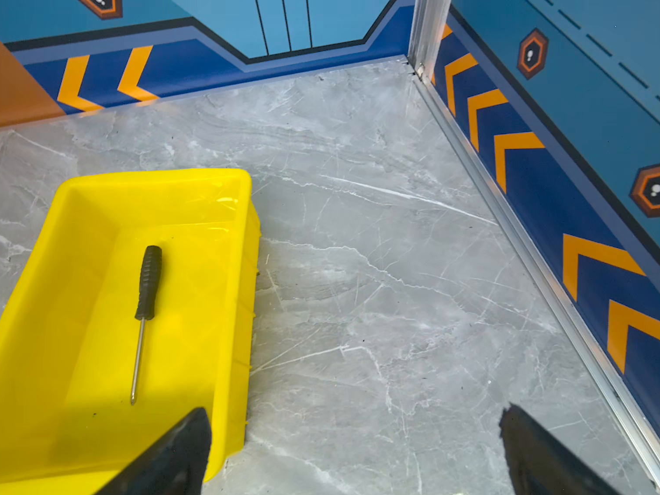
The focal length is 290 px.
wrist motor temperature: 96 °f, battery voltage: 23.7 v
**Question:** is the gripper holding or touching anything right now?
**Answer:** no, nothing

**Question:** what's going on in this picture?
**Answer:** a screwdriver with a black handle lies in a yellow tray on a grey marbled surface, with blue and orange patterned panels around it and two dark gripper fingers at the bottom edge.

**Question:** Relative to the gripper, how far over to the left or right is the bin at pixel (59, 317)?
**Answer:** Left: 26.3 cm.

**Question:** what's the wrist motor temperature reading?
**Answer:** the wrist motor temperature is 96 °f.

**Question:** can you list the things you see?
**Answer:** yellow tray, black-handled screwdriver, grey marbled surface, blue and orange panels, gripper fingers

